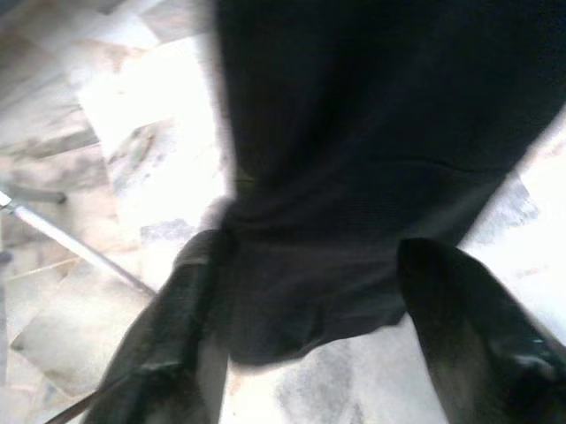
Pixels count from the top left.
Input: Please give distance of the spot at pixel (375, 355) from the spot at pixel (40, 140). Answer in inches.
Output: 43.1 inches
Input: Which sits in front relative to the camera, the spot at pixel (40, 140) or the spot at pixel (114, 315)?
Output: the spot at pixel (114, 315)
Input: Judging by depth only, is the spot at pixel (375, 355) nearer to the viewer than the spot at pixel (110, 117)? (Y/N)
Output: Y
Input: Give me the depth of the spot at pixel (110, 176). Answer in inches.
Output: 37.9 inches
Input: I need to know which is nearer the camera, the spot at pixel (7, 266) or the spot at pixel (404, 367).
Output: the spot at pixel (404, 367)
